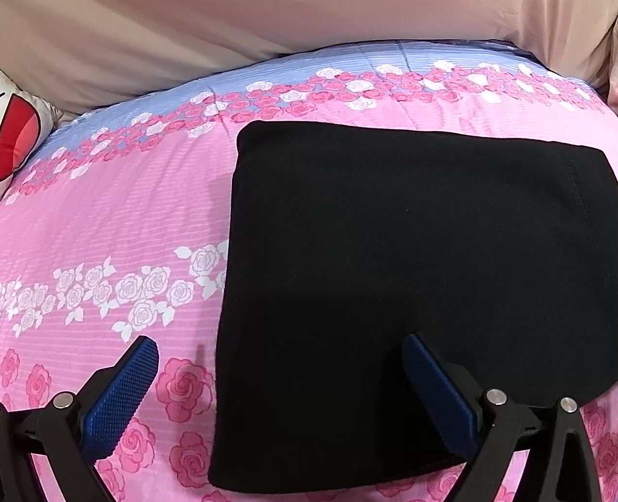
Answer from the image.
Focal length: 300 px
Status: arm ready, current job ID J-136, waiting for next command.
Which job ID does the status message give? J-136
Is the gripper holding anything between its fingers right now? No, its fingers are open with nothing gripped between them.
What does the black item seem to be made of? Soft fabric
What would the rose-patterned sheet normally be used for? Covering a bed
What depth would a depth sensor at the camera report for the pink rose-print bedspread at (110, 222)? Use a full sentence. Measured from the camera, the pink rose-print bedspread at (110, 222) is 9.5 inches away.
